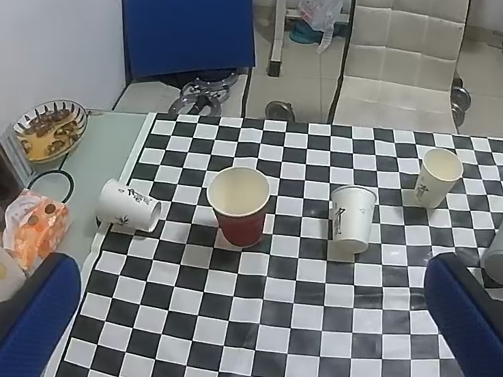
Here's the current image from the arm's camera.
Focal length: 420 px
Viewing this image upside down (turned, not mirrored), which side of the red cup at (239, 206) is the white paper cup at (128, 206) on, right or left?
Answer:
right
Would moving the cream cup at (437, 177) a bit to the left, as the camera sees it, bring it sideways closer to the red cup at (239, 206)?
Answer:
yes
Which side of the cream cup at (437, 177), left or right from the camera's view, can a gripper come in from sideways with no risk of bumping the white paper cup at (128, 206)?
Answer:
right
